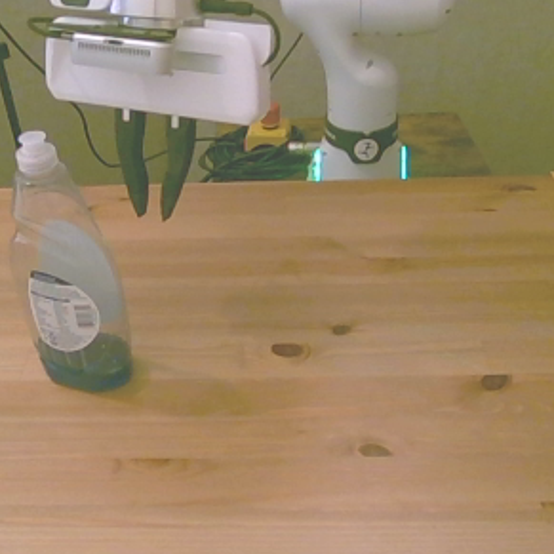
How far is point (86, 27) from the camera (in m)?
0.619
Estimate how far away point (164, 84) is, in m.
0.617
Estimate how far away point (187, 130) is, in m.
0.633
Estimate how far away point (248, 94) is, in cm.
59.5
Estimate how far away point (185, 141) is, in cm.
64.0
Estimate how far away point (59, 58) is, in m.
0.642
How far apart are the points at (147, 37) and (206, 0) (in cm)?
5.6
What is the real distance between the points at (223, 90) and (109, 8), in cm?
11.1
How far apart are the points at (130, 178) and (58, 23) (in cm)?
14.4
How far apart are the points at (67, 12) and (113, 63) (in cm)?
5.5
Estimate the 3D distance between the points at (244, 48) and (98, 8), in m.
0.124
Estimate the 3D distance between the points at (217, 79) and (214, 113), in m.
0.029
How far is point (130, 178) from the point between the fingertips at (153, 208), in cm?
3.6
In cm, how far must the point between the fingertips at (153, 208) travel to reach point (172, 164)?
5.5
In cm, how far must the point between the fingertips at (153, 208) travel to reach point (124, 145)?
6.4
